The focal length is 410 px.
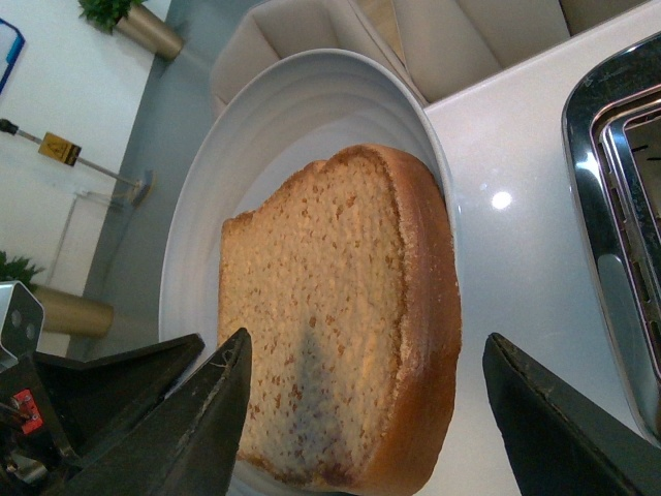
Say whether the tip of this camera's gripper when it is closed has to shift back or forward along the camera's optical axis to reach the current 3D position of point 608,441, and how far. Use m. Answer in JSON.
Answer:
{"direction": "back", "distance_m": 0.034}

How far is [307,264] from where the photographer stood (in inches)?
5.75

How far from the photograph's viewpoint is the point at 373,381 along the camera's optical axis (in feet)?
0.333

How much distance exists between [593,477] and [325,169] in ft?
0.374

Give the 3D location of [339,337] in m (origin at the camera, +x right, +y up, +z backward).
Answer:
(0.003, -0.025, -0.120)

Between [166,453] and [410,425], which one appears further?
[410,425]

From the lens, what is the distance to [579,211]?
0.241m

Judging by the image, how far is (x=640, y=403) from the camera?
19.3cm

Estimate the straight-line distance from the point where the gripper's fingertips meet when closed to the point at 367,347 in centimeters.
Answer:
0.7

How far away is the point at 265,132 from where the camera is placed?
0.724ft

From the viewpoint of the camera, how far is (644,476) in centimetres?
6.0

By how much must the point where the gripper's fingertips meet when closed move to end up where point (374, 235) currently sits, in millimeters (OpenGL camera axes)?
(4, 27, -15)

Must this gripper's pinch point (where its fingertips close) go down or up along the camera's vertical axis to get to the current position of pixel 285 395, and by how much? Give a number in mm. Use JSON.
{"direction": "down", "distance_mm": 26}

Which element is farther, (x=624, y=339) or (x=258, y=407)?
(x=624, y=339)

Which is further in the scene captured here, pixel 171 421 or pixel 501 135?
pixel 501 135

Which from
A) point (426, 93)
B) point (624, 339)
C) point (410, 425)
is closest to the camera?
point (410, 425)

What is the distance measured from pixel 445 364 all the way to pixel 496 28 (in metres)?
0.722

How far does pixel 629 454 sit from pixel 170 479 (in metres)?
0.072

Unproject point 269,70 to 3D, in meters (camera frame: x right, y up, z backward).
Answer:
(-0.029, 0.086, -0.193)

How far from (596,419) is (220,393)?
0.069m

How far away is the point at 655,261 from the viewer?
20.8 centimetres

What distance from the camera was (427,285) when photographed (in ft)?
0.324

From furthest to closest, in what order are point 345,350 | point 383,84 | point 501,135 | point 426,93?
point 426,93, point 501,135, point 383,84, point 345,350

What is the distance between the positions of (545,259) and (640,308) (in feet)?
0.798

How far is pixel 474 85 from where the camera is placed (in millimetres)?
582

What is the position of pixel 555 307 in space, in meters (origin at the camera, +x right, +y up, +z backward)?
(0.226, -0.055, -0.412)

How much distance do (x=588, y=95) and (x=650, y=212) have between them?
0.287ft
